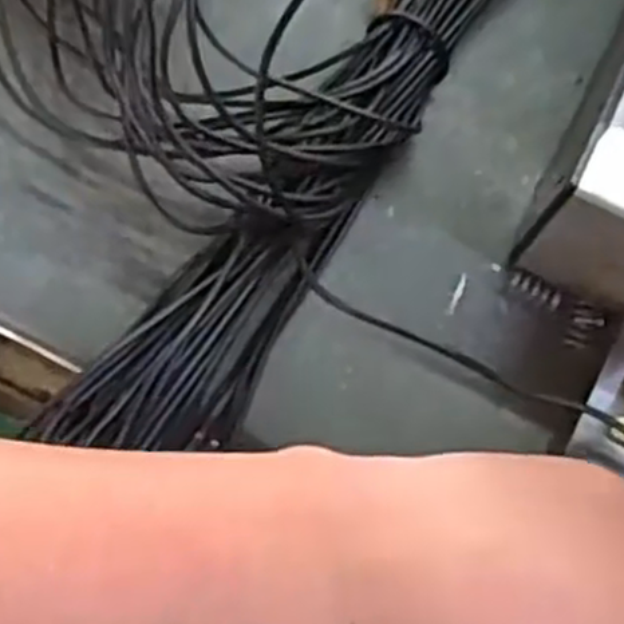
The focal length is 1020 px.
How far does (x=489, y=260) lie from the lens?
1.212 feet

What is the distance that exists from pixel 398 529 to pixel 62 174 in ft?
0.64

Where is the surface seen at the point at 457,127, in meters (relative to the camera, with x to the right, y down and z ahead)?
(0.054, -0.069, 0.379)

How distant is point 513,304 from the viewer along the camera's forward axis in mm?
365

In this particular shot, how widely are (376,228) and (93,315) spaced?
10.6 cm

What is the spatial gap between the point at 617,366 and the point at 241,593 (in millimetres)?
161

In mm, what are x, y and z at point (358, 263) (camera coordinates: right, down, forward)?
(16, -18, 365)

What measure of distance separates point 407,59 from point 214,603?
0.679 feet

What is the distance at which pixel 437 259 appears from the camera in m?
0.37

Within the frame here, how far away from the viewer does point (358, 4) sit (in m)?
0.39

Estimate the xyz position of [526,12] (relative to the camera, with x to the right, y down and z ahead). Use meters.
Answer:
(0.085, -0.119, 0.397)

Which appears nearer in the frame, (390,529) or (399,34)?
(390,529)

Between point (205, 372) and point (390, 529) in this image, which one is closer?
point (390, 529)

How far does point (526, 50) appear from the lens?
0.39 metres

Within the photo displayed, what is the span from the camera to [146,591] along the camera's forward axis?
234 millimetres

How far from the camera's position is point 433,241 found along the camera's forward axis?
37.1 centimetres

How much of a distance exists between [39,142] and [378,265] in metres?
0.13

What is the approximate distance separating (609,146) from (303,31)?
0.14 metres

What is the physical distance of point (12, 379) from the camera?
0.38 meters

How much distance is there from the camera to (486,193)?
0.38 m
